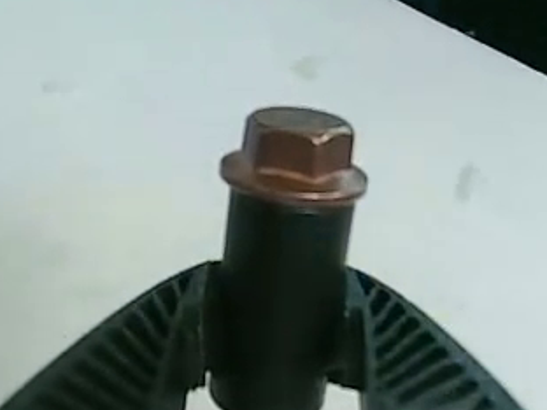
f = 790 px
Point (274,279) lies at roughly 0.120 meters from the camera.
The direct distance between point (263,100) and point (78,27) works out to 0.115 meters.
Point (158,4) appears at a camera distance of 0.483 meters.
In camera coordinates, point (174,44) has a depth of 0.463 meters.
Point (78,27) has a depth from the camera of 0.455 meters.
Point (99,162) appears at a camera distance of 0.397 meters.
